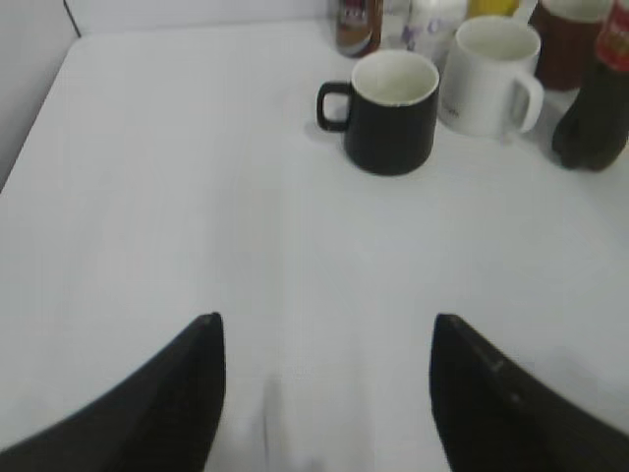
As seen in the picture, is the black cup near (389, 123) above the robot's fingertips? Yes.
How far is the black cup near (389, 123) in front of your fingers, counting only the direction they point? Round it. Roughly 33 centimetres.
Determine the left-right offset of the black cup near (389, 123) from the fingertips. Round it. 6 centimetres right.
